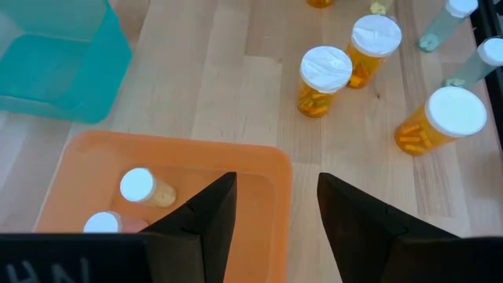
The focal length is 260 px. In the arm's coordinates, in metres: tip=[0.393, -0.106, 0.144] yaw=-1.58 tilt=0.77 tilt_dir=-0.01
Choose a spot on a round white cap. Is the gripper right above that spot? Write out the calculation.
Round white cap: pixel (325, 64)
Going straight down, the gripper lands at: (265, 226)
Offset right in the picture ≈ 0.054 m
Offset up in the picture ≈ 0.133 m
Picture right, in the arm's axes = (cos(yaw), sin(yaw)) = (cos(-1.58), sin(-1.58)) = (-0.009, -1.000)
Picture up, in the arm's axes = (-sin(yaw), cos(yaw)) = (1.000, -0.009)
Move = offset right * picture right + offset up * picture up = 0.054 * (-0.009, -1.000) + 0.133 * (1.000, -0.009) = (0.133, -0.055) m
Goal = tip + move = (0.393, -0.106) + (0.133, -0.055) = (0.526, -0.161) m
Distance to move = sqrt(0.133^2 + (-0.055)^2) = 0.144 m
Lined up (within 0.02 m)? 0.144 >= 0.02, so no
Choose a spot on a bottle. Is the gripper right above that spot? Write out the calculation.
Bottle: pixel (448, 15)
Going straight down, the gripper lands at: (265, 226)
Offset right in the picture ≈ 0.192 m
Offset up in the picture ≈ 0.202 m
Picture right, in the arm's axes = (cos(yaw), sin(yaw)) = (cos(-1.58), sin(-1.58)) = (-0.009, -1.000)
Picture up, in the arm's axes = (-sin(yaw), cos(yaw)) = (1.000, -0.009)
Move = offset right * picture right + offset up * picture up = 0.192 * (-0.009, -1.000) + 0.202 * (1.000, -0.009) = (0.200, -0.194) m
Goal = tip + move = (0.393, -0.106) + (0.200, -0.194) = (0.593, -0.300) m
Distance to move = sqrt(0.200^2 + (-0.194)^2) = 0.279 m
Lined up (within 0.02 m)? 0.279 >= 0.02, so no
